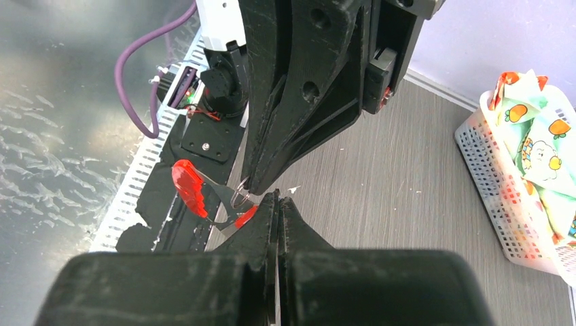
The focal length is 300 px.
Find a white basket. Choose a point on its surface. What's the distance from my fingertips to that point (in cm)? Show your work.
Where the fingertips would meet: pixel (278, 202), depth ≈ 14.9 cm
White basket: pixel (519, 220), depth ≈ 50.2 cm
Ahead = object depth − fingertip depth = 50.2 − 14.9 = 35.3 cm
Right of the fingertips ≈ 40.9 cm
Down from the fingertips ≈ 7.5 cm
Straight-line distance = √(ahead² + right² + down²) = √(35.3² + 40.9² + 7.5²) = 54.5 cm
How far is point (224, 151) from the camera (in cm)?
43.4
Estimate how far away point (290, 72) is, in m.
0.121
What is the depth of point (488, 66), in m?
0.649
